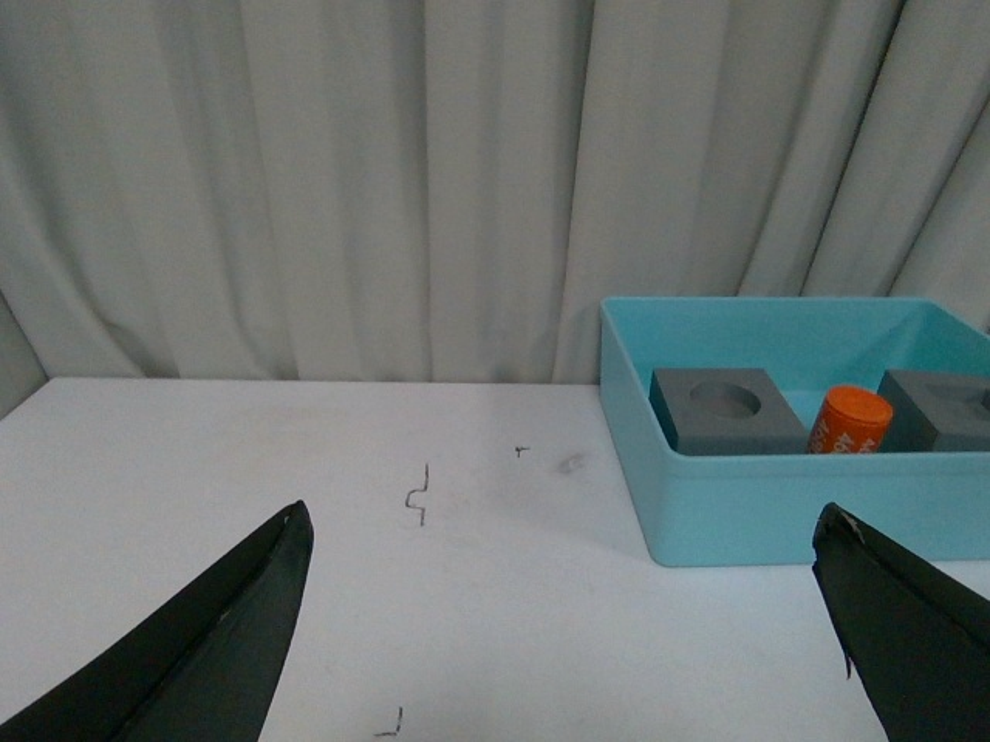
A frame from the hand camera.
Along its own axes, the gripper should go toward the box at [706, 509] by 13 cm right and 20 cm down.
Relative to the gripper, the square-recess cube at [713, 410] is on the right.
